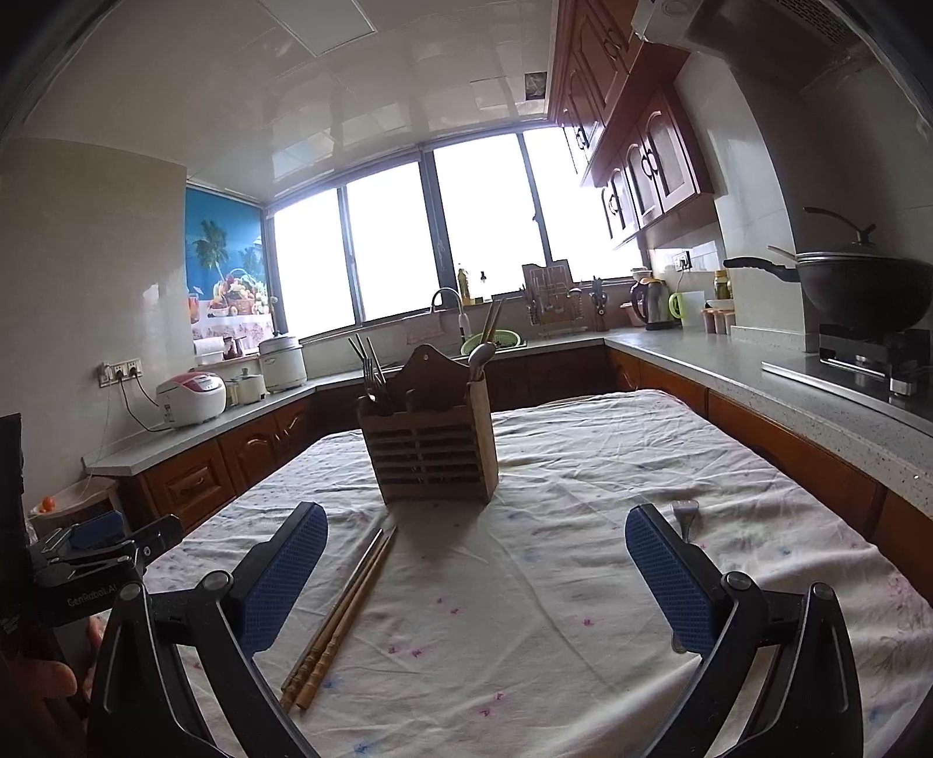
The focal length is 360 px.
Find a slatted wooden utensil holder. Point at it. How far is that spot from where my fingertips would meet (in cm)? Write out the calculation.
Where the fingertips would meet: at (477, 499), depth ≈ 12.9 cm
Slatted wooden utensil holder: at (429, 453), depth ≈ 40.9 cm
Ahead = object depth − fingertip depth = 40.9 − 12.9 = 28.0 cm
Right of the fingertips ≈ -5.3 cm
Down from the fingertips ≈ 2.5 cm
Total distance = √(ahead² + right² + down²) = √(28.0² + (-5.3)² + 2.5²) = 28.6 cm
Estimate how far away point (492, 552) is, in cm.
30.6
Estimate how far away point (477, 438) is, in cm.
38.8
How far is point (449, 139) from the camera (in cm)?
200.0
